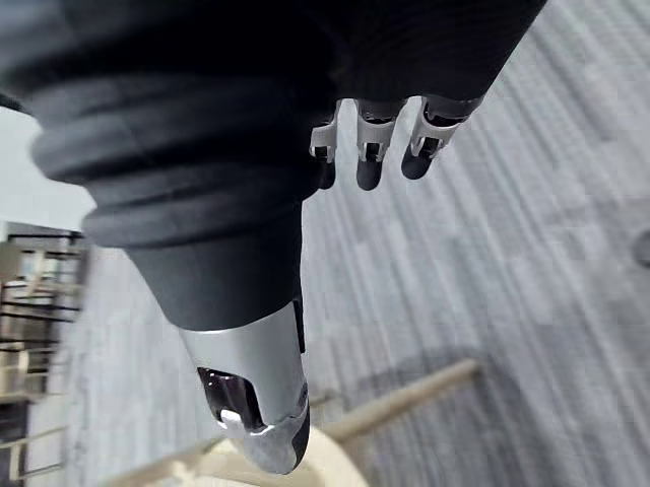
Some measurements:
camera proximity the surface at 505,226 vs the surface at 228,321	The surface at 228,321.
closer: the surface at 220,347 or the surface at 520,54	The surface at 220,347.
dist the surface at 392,294 to the surface at 249,434	75 cm.
the surface at 392,294 depth from viewpoint	80 cm.
